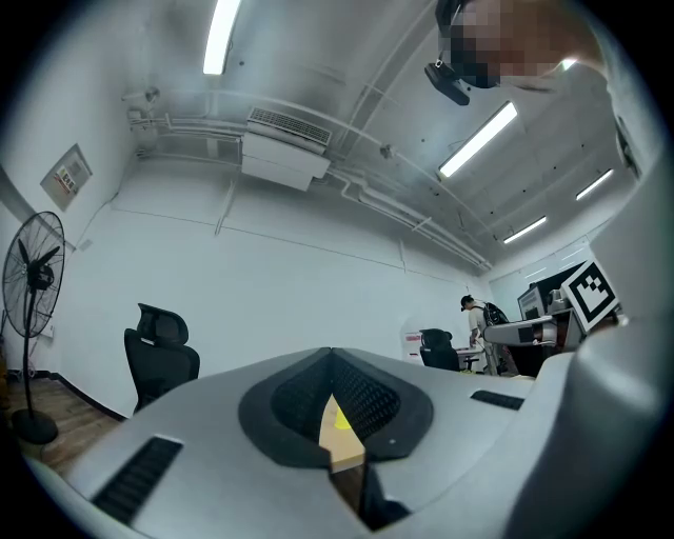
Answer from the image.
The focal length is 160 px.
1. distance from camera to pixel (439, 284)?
2.85 m.
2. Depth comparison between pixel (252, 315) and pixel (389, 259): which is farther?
Pixel (389, 259).
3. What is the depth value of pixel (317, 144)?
1.47 m.
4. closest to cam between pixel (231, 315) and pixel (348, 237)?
Pixel (231, 315).
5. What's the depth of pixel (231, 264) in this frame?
1.39 m.
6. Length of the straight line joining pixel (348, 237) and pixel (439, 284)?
2.17 m.
